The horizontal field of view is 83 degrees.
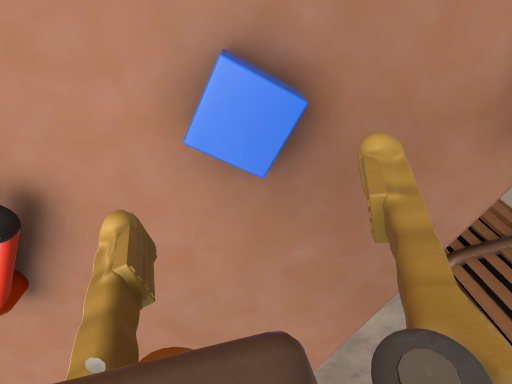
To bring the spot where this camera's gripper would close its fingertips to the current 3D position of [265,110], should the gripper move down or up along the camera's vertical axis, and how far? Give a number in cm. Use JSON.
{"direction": "up", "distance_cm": 5.3}

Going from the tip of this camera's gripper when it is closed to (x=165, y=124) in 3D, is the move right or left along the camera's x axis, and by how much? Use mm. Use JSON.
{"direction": "left", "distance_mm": 63}

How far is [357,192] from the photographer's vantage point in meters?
0.25

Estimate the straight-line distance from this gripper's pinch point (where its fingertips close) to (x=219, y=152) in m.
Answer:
0.07

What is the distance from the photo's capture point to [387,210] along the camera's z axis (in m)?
0.09

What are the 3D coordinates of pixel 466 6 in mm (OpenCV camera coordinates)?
(133, -118, 185)

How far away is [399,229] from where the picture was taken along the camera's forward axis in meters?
0.08

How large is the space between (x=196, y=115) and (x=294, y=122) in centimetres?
6.1

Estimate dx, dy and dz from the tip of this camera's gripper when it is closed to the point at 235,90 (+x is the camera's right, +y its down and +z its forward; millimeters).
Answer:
(-9, -63, 37)

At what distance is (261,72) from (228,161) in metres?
0.06

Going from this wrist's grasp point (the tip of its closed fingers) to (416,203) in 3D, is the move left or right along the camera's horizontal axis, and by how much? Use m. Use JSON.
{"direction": "right", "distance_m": 0.051}

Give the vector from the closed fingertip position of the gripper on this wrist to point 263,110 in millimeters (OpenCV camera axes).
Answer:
(8, -53, 43)

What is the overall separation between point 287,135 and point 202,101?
57 mm

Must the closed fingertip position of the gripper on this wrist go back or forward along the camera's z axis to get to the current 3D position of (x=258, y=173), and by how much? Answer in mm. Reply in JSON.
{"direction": "forward", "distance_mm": 65}

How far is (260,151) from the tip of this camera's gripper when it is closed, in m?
0.07

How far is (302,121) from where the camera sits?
0.22 meters

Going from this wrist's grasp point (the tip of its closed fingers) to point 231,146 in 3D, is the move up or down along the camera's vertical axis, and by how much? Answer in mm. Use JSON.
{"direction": "up", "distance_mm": 32}

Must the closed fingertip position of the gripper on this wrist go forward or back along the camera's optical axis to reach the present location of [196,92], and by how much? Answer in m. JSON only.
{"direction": "forward", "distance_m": 0.067}

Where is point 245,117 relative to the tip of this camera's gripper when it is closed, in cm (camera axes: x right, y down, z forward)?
(-0.3, -4.9, 4.5)

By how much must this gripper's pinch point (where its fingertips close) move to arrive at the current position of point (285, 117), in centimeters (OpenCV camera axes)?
(2.2, -4.9, 4.6)
